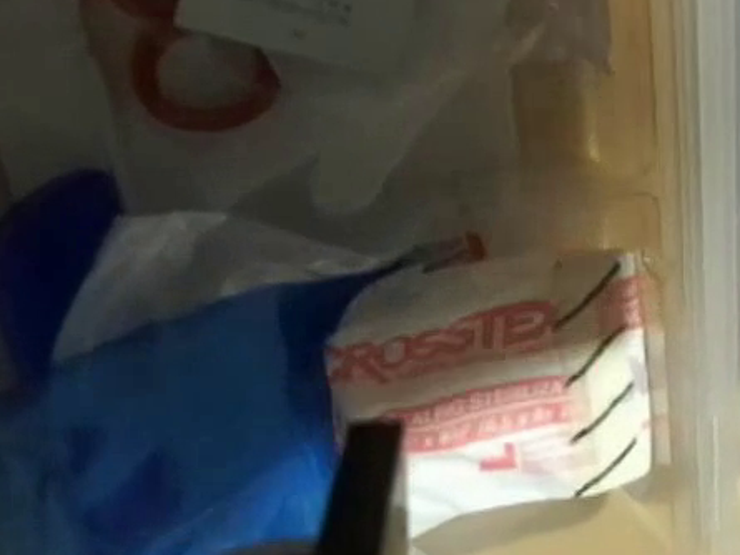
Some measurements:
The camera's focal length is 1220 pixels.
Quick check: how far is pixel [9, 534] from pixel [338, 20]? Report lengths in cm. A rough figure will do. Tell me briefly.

Somewhere around 13cm.

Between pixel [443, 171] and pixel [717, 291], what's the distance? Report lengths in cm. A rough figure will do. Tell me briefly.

I get 8cm.

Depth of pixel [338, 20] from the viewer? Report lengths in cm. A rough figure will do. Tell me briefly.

It's 27cm away.

